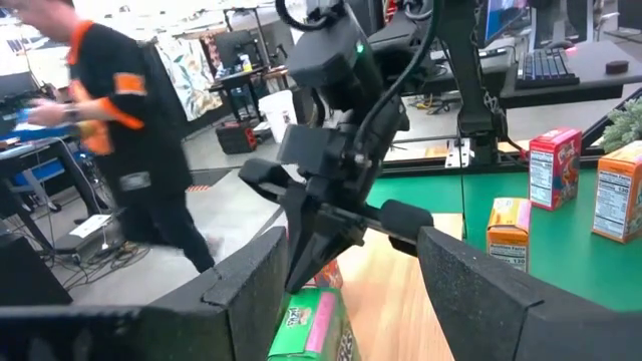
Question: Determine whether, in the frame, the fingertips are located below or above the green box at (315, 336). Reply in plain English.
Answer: The fingertips appear above the green box at (315, 336) in the frame.

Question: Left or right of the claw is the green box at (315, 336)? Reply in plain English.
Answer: The answer is left.

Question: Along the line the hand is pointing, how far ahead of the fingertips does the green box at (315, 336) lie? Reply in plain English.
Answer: Around 8.7 cm forward.

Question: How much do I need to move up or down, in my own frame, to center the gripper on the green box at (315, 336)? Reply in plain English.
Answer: The green box at (315, 336) is 13.0 cm down.

